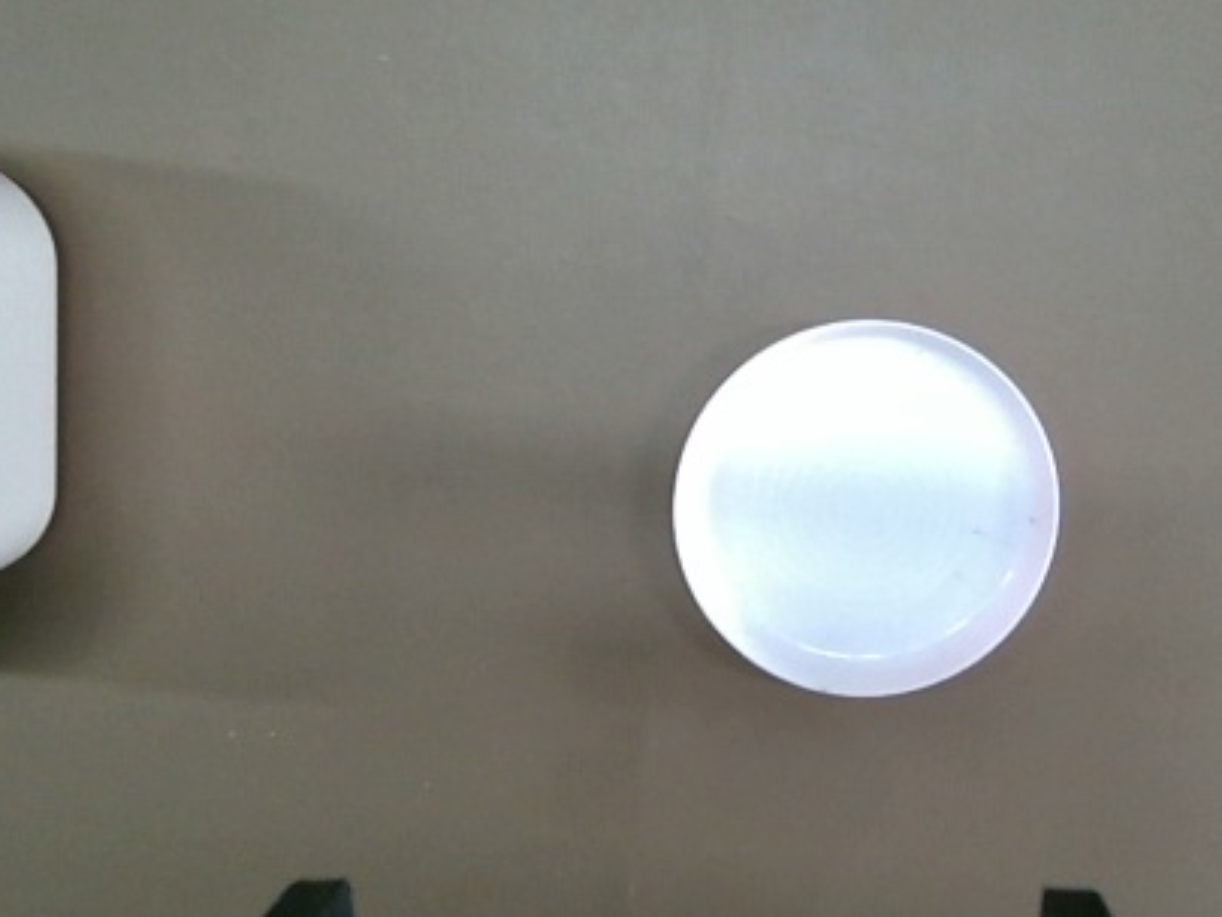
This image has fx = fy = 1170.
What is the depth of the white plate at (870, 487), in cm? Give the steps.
Physical size ≈ 18.6 cm
Opposite edges: (674, 508), (1057, 508)
Size in pixels = 1057 - 674 = 383 px
Depth = focal length * physical size / size in pixels = 1170 * 18.6 / 383 = 56.8 cm
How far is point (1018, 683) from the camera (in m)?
0.599
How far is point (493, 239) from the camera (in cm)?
55.3
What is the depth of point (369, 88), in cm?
53.8
